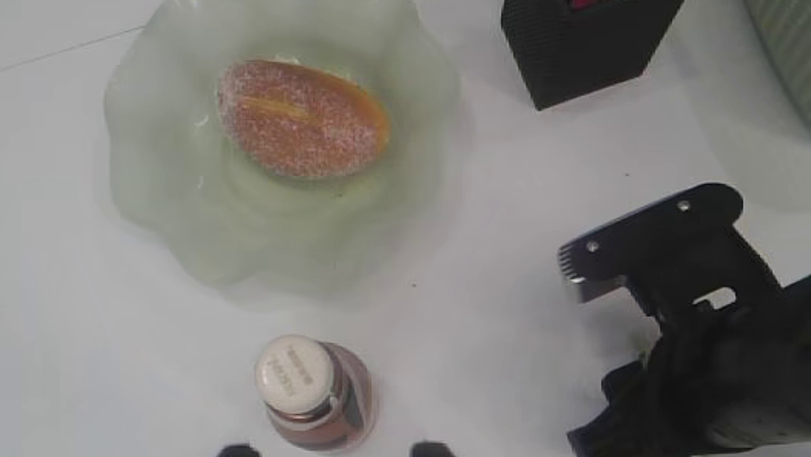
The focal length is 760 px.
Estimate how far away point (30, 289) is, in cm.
51.2
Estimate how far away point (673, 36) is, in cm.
50.0
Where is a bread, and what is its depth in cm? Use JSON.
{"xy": [306, 122], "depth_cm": 45.0}
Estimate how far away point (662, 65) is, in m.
0.50
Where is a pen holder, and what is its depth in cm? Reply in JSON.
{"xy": [572, 53], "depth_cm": 43.6}
